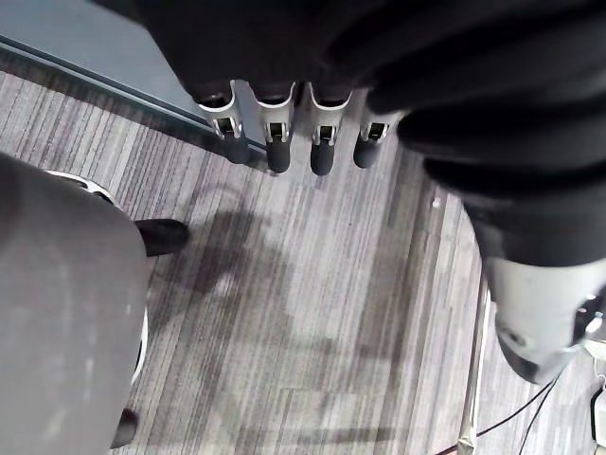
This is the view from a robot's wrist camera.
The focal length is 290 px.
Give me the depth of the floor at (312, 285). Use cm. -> The depth is 68.4 cm.
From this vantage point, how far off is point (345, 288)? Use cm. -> The camera is 72.1 cm from point (345, 288).
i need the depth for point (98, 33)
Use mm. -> Roughly 427 mm.
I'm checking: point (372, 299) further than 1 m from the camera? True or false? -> false
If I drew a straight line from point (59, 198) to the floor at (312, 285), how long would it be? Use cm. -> Best guess: 57.3 cm.
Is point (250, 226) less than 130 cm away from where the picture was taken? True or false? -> true
